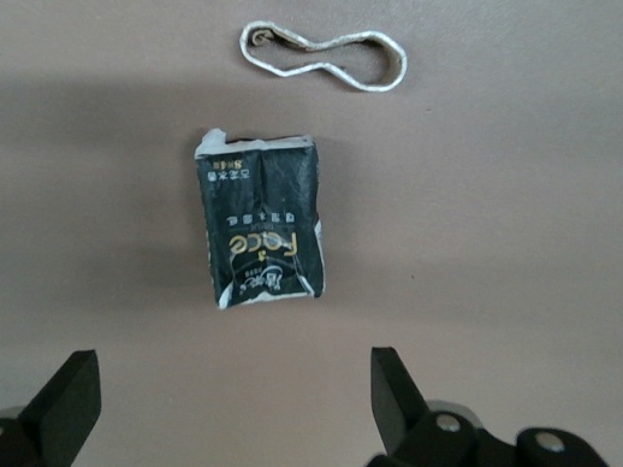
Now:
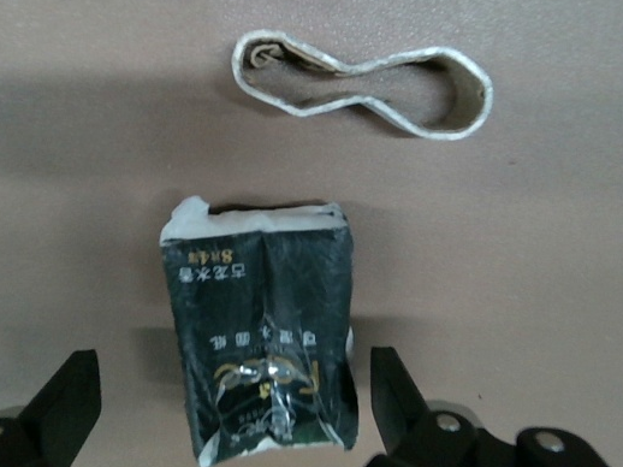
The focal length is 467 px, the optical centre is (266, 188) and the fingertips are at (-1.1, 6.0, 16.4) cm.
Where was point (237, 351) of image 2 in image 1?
[244, 227]
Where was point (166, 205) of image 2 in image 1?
[197, 138]
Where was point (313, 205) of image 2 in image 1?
[294, 136]
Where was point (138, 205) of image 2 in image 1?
[178, 139]
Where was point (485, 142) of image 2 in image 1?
[409, 95]
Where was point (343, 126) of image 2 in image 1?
[314, 85]
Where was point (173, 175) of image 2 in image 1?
[200, 118]
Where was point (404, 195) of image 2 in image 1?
[355, 131]
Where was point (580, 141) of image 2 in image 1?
[473, 95]
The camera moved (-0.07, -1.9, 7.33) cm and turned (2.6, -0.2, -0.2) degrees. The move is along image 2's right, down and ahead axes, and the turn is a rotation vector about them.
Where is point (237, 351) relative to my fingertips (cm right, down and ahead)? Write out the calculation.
In image 1: (244, 227)
Lens distortion: small
Corrected for the turn = (244, 227) rotated by (-2.6, 0.2, 0.2) degrees = (245, 248)
Disparity in y = 248 - 351 = -103 px
Pixels from centre = 248 - 188 = 60 px
Depth = (focal length * move down - pixels from centre * move ahead) / disparity = (467 * (-1.9) - 60 * 7.33) / (-103) = (-887.3 - 439.8) / (-103) = -1327.1 / (-103) = 12.9 cm
Right of the camera = (x - centre x) * depth / focal length = (237 - 266) * 12.9 / 467 = -0.8 cm
Down from the camera = (y - centre y) * depth / focal length = (351 - 188) * 12.9 / 467 = 4.5 cm
Offset = (right, down, depth) - fingertips = (-0.8, 4.5, 12.9) - (-1.1, 6.0, 16.4) = (0.3, -1.5, -3.5) cm
Is that point where the fingertips would close? no
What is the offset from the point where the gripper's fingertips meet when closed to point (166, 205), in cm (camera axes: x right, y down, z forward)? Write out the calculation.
In image 1: (197, 138)
Lens distortion: small
Corrected for the turn = (197, 138) rotated by (-2.6, 0.2, 0.2) degrees = (199, 159)
Disparity in y = 159 - 205 = -46 px
Pixels from centre = 159 - 188 = -29 px
Depth = (focal length * move down - pixels from centre * move ahead) / disparity = (467 * (-1.9) - (-29) * 7.33) / (-46) = (-887.3 - (-212.57)) / (-46) = -674.73 / (-46) = 14.7 cm
Right of the camera = (x - centre x) * depth / focal length = (166 - 266) * 14.7 / 467 = -3.1 cm
Down from the camera = (y - centre y) * depth / focal length = (205 - 188) * 14.7 / 467 = 0.5 cm
Offset = (right, down, depth) - fingertips = (-3.1, 0.5, 14.7) - (-1.1, 6.0, 16.4) = (-2.0, -5.5, -1.7) cm
Is that point where the fingertips would close? no
